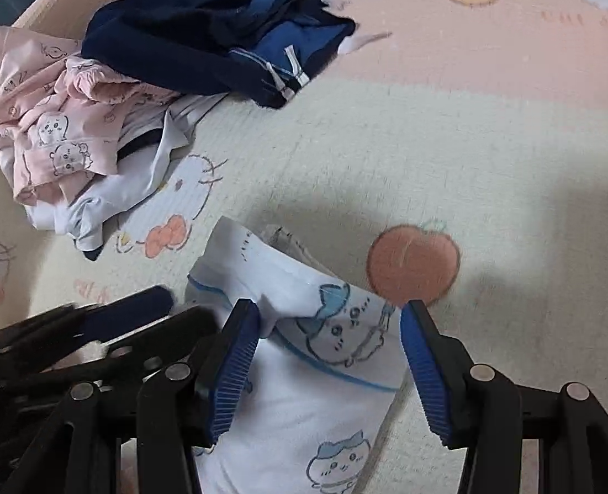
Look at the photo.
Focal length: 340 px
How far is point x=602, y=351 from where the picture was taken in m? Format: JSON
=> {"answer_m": 0.123}
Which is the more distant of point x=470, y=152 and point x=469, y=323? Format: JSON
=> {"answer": "point x=470, y=152"}
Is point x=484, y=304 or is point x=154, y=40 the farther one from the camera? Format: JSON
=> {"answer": "point x=154, y=40"}
